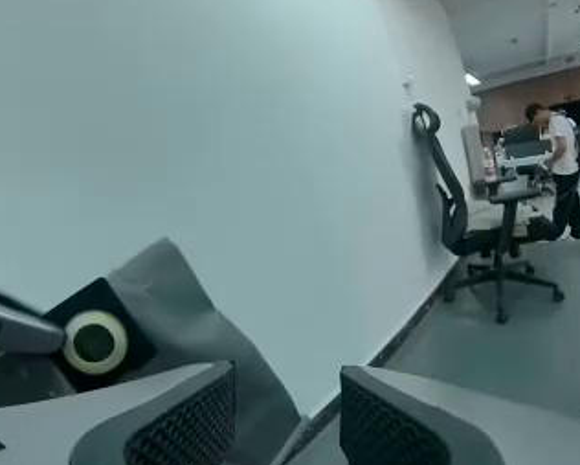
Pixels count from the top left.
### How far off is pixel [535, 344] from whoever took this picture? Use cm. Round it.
95 centimeters

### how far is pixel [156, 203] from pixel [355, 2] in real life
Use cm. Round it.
141 centimeters

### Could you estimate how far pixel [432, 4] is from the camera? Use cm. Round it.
212 centimeters

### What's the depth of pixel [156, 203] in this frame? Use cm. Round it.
59 centimeters

